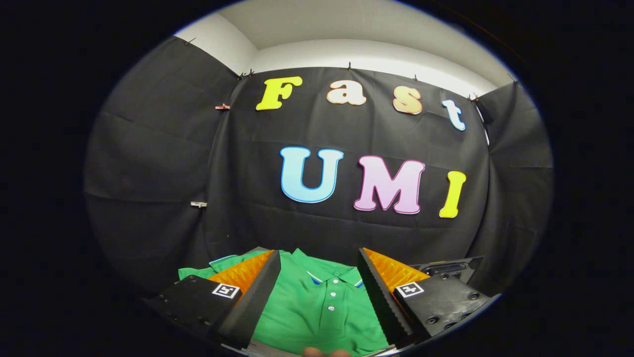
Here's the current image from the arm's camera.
pixel (412, 117) z distance from camera:
74.8 centimeters
pixel (383, 94) depth:
77.5 centimeters
which farther pixel (426, 198) or pixel (238, 224):
pixel (238, 224)
pixel (377, 184) distance from lens:
77.1 centimeters
pixel (239, 237) depth from viewpoint:
87.1 centimeters
pixel (273, 100) camera distance:
86.4 centimeters
